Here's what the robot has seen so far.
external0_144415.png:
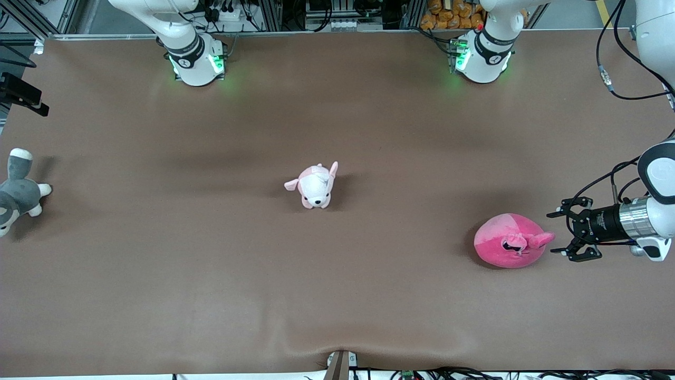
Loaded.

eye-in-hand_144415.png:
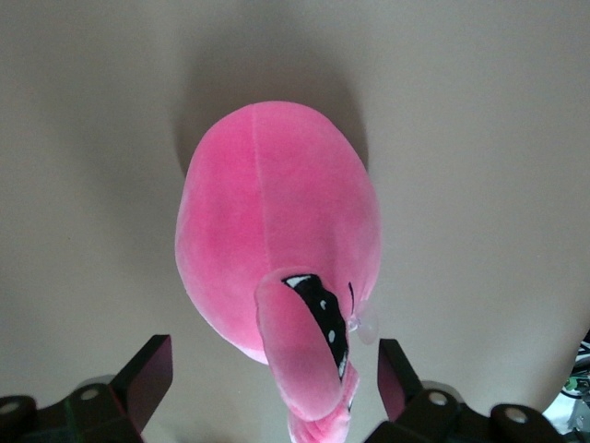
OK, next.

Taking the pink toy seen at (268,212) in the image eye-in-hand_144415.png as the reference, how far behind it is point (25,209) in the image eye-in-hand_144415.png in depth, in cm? 14.5
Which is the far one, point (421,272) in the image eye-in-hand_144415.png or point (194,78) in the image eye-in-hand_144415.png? point (421,272) in the image eye-in-hand_144415.png
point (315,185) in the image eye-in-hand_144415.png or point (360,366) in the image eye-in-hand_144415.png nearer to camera point (315,185) in the image eye-in-hand_144415.png
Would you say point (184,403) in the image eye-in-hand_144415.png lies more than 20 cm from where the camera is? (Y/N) Y
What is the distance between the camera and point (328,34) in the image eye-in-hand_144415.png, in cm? 22.6
